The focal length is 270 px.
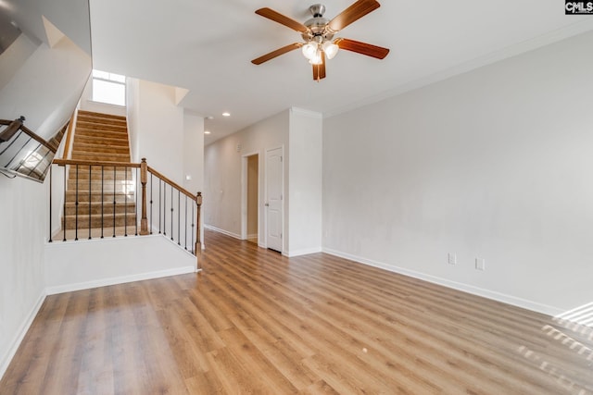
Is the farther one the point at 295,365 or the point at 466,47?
the point at 466,47

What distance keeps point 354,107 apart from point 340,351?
384cm

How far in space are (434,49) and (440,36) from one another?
0.24 metres

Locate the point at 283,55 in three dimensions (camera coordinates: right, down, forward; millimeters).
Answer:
(-138, -1567, 3004)

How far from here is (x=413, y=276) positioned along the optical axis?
3812 millimetres

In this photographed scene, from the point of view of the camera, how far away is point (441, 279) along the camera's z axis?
11.5ft

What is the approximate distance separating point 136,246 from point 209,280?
3.47ft

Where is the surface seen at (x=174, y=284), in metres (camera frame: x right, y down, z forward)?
(-1.55, 1.10, 3.45)

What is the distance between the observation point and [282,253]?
5129mm

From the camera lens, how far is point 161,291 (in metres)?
3.20

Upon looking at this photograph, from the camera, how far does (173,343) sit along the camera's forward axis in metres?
2.13

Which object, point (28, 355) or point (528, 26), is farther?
point (528, 26)

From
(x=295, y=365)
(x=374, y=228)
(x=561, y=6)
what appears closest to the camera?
(x=295, y=365)

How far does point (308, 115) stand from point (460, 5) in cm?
316

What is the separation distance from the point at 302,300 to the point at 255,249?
9.00ft

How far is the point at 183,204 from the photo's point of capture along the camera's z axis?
16.5 ft

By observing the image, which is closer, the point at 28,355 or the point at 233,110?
the point at 28,355

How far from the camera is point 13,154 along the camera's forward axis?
1.27 m

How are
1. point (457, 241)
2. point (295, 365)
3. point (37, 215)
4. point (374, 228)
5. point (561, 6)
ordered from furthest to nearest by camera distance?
1. point (374, 228)
2. point (457, 241)
3. point (37, 215)
4. point (561, 6)
5. point (295, 365)

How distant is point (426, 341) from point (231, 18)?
3.18 m

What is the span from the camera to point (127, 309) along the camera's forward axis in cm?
273

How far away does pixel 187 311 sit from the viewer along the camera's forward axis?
270 centimetres

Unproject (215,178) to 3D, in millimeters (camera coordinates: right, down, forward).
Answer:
(-2332, -533, 7816)
